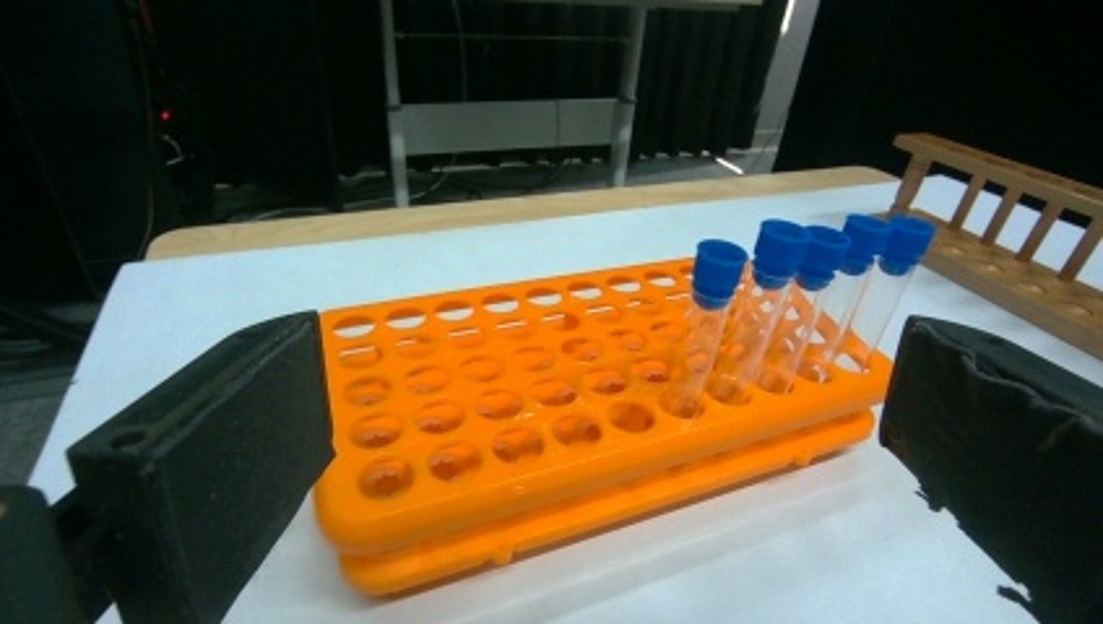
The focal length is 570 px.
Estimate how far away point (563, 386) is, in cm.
22.8
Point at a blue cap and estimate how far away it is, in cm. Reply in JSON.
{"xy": [721, 256], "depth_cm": 18.2}
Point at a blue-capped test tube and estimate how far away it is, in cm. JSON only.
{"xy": [784, 237], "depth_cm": 18.3}
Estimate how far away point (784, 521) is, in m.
0.236
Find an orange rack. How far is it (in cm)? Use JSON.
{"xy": [511, 445], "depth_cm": 20.2}
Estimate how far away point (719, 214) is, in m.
0.509
